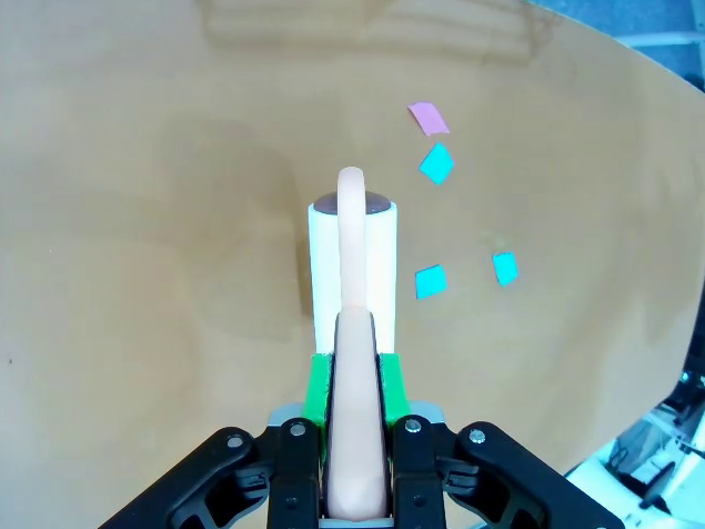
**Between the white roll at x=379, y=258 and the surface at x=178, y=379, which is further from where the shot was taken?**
The more distant is the surface at x=178, y=379.

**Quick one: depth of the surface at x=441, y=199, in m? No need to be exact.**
That's 0.29 m.

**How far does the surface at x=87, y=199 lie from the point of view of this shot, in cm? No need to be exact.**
The camera is 20 cm from the surface at x=87, y=199.

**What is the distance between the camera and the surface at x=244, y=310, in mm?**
It's about 254 mm away.

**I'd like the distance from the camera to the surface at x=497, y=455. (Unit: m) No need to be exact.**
About 0.09 m from the camera.

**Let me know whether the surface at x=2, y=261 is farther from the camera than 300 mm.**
No

